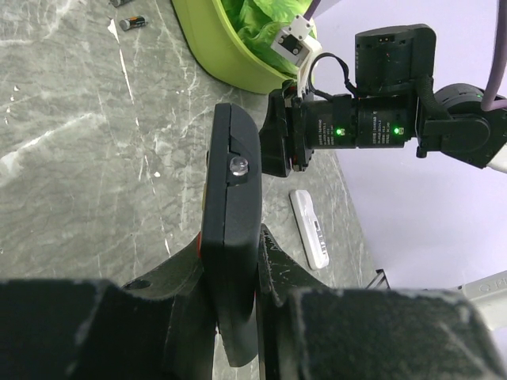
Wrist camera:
how long the remote in real life
I need it in centimetres. Tell me briefly.
Answer: I'd put the remote at 12.9 cm.
Estimate how far from the lens the remote is. I need it in centimetres. Tell me briefly.
Answer: Somewhere near 49.8 cm.
For the log: distance between the remote at <309, 226> and the battery at <138, 21> (centimetres)? Tell me briefly.
Answer: Looks like 36.3 cm.
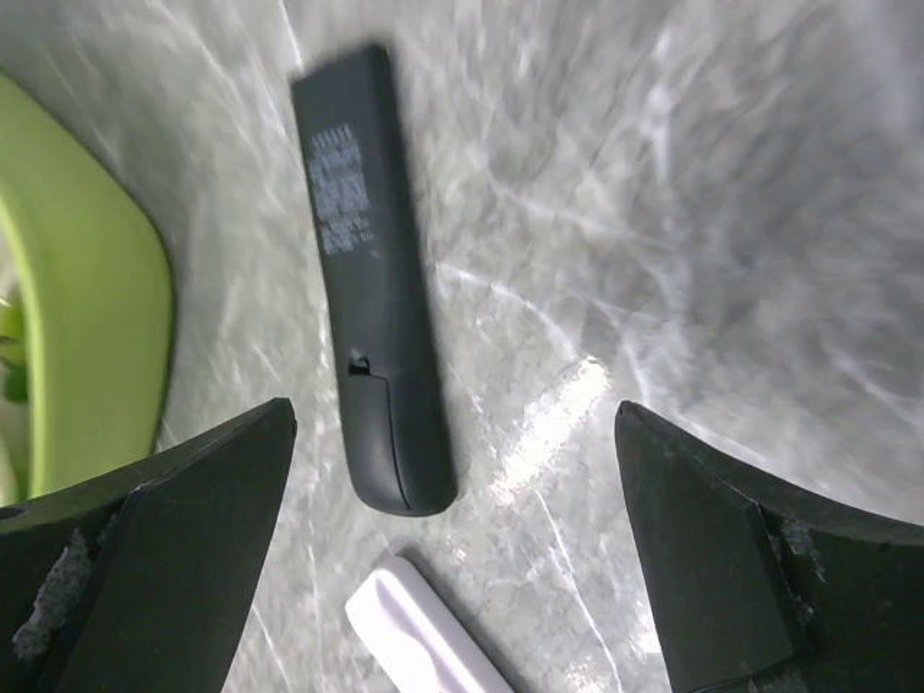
how long the black remote in real life
I need it in centimetres. Tell me briefly.
Answer: I'd put the black remote at 17.8 cm.
Estimate how far from the lens the black remote is. I need it in centimetres. Tell me briefly.
Answer: Somewhere near 22.3 cm.
